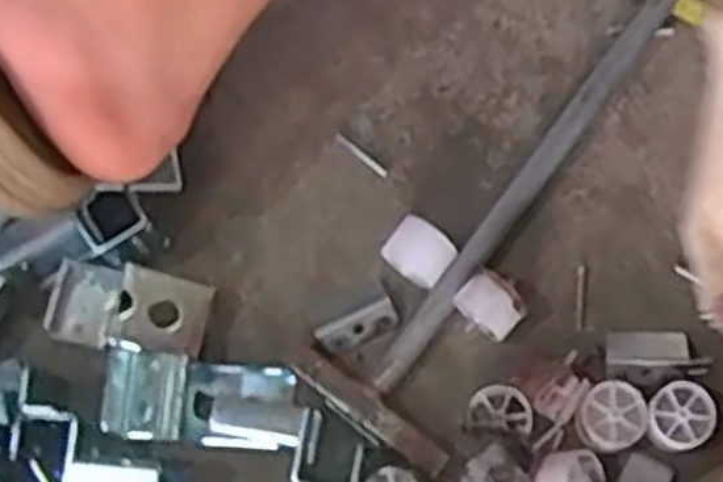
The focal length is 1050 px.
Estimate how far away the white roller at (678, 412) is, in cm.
55.7
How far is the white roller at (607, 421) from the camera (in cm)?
55.8
